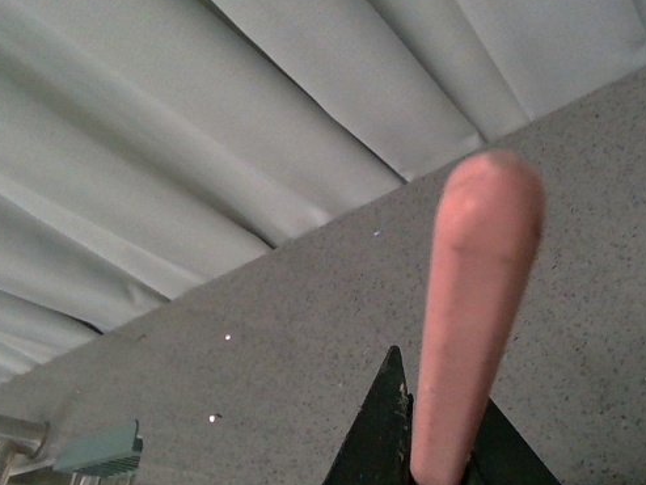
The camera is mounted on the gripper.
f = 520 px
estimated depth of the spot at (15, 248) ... 62.1 cm
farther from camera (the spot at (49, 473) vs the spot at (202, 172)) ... the spot at (49, 473)
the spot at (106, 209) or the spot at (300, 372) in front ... the spot at (300, 372)
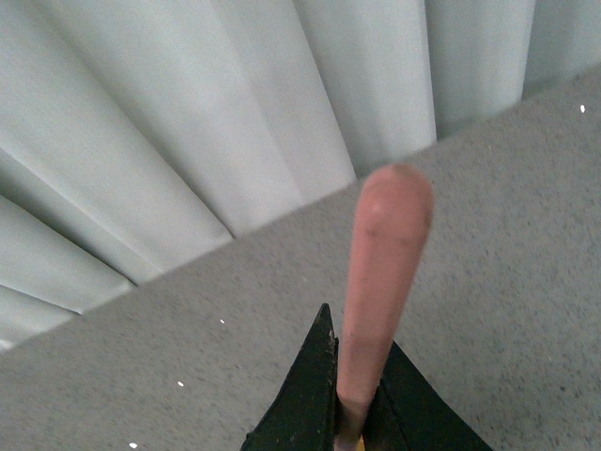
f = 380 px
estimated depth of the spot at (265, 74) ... 31.6 cm
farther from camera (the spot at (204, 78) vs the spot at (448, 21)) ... the spot at (448, 21)
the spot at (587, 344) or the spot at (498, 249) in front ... the spot at (587, 344)
